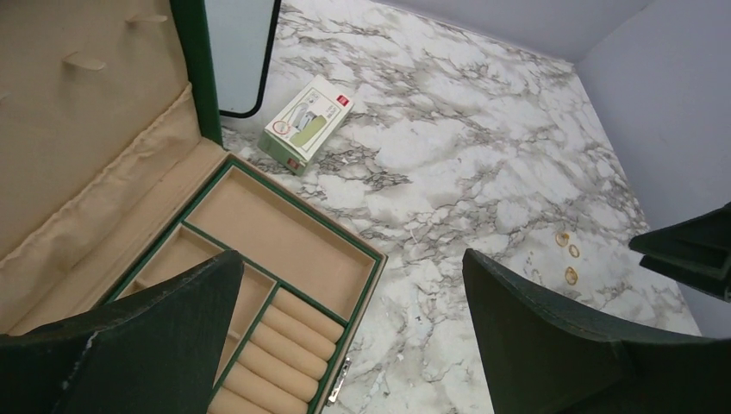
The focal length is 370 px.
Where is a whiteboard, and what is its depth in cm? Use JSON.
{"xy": [242, 19], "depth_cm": 32.2}
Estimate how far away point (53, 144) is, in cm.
18.0
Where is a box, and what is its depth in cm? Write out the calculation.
Pixel: (297, 131)
Edge pixels: (285, 108), (326, 139)
Span in pixels = √((326 - 285)² + (139 - 108)²) = 51 px
Actual span ≈ 5.2 cm
Depth = focal length · actual span / span in pixels = 370 · 5.2 / 51 = 37.7 cm
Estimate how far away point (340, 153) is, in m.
0.439
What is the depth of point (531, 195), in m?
0.583
